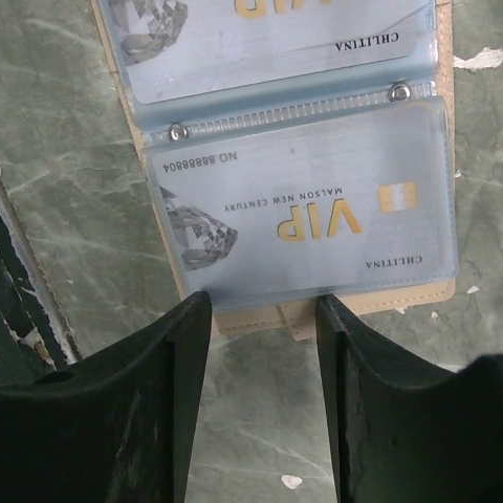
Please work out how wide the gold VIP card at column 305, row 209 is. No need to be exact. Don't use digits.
Two inches
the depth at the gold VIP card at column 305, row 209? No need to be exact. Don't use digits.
Five inches
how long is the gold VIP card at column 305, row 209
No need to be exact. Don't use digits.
Four inches
